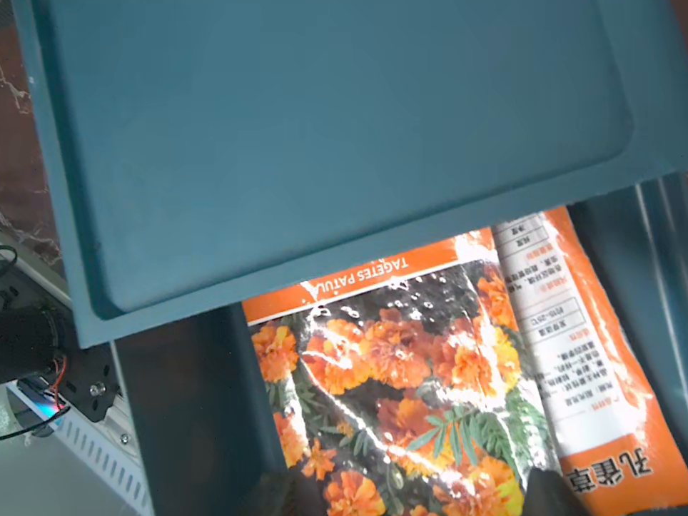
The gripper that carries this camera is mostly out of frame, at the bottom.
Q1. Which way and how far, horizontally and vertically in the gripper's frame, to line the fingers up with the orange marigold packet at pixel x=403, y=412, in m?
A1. Left: 0.003 m, down: 0.058 m

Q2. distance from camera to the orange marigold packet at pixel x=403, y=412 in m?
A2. 0.187 m

